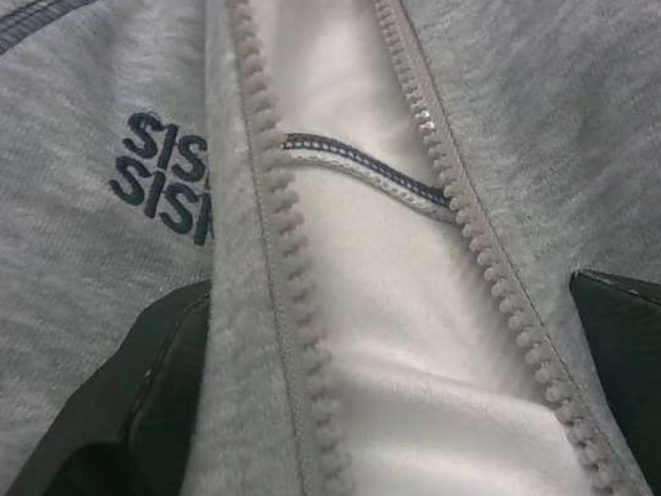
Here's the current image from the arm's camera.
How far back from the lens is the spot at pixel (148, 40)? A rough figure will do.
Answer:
12 centimetres
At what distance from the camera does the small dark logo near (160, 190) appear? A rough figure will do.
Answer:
10 centimetres
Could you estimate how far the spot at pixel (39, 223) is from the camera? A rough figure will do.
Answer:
8 centimetres
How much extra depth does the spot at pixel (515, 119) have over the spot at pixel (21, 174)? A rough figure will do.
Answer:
2 centimetres
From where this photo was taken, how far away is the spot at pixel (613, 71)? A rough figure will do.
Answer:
9 centimetres
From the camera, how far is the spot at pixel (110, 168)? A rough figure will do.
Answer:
10 centimetres
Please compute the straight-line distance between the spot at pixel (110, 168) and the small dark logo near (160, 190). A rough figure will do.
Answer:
1 centimetre
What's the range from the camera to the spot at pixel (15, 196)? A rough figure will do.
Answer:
8 centimetres
